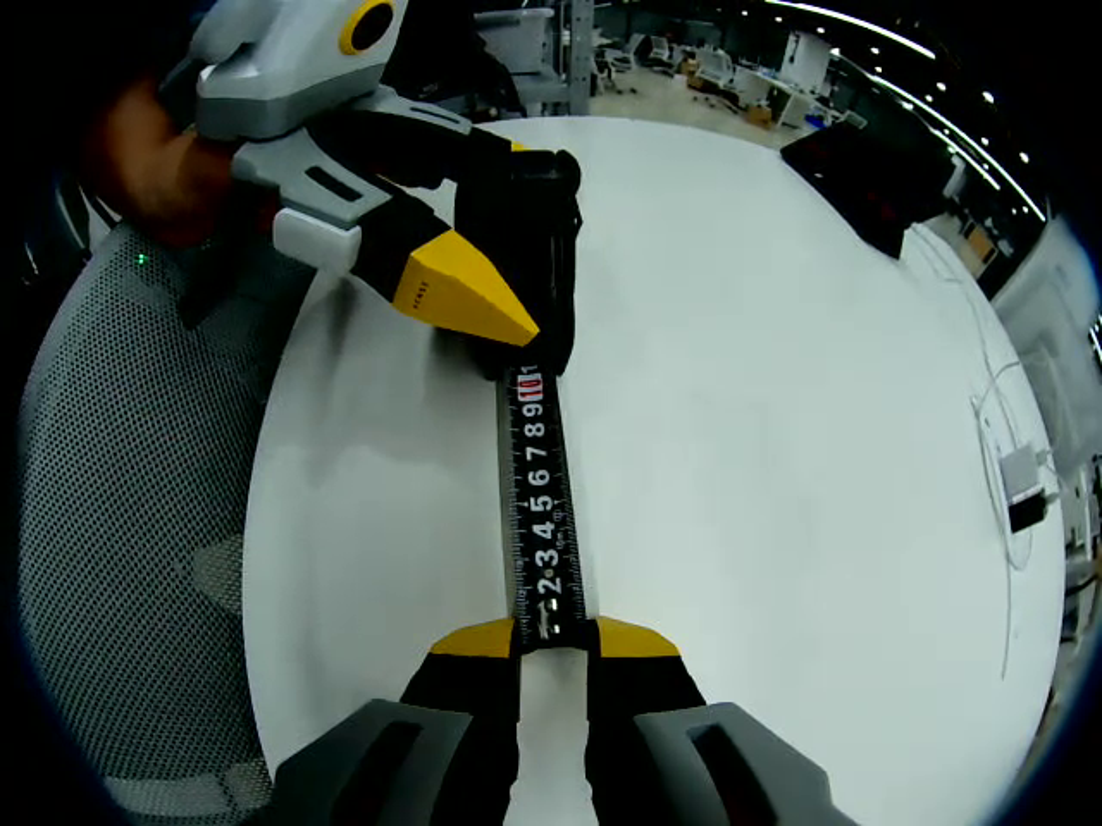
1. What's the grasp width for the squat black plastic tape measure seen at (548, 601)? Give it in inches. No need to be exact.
1
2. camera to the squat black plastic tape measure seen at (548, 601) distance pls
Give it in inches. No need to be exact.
4
